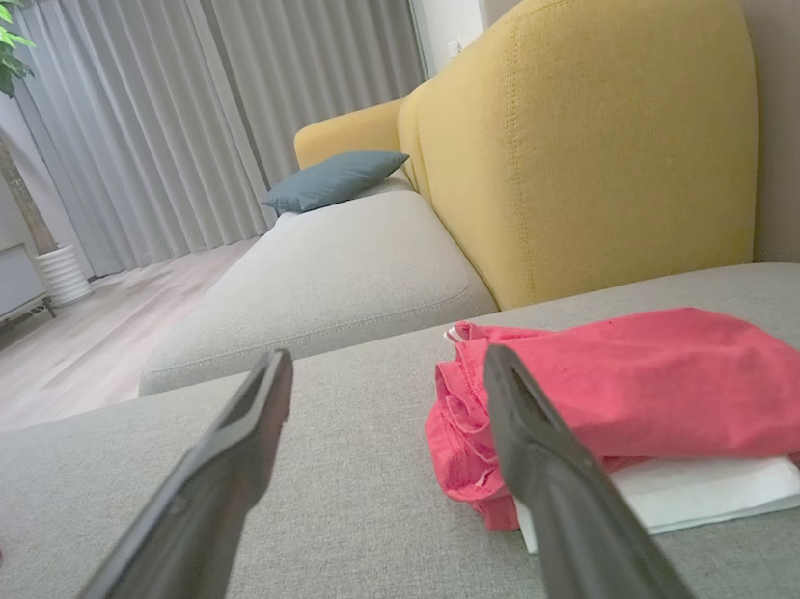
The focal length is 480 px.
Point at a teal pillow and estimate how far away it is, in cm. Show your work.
Location: (331, 181)
Endpoints: (271, 206), (400, 153)
Size in the image = √((400 − 271)² + (206 − 153)²) = 139 px
Actual size ≈ 53.5 cm
Distance from the camera = focal length × actual size / size in the image = 480 × 53.5 / 139 = 184.7 cm
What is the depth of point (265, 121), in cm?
358.6
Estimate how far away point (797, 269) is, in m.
0.44
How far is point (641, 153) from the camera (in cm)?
52.4
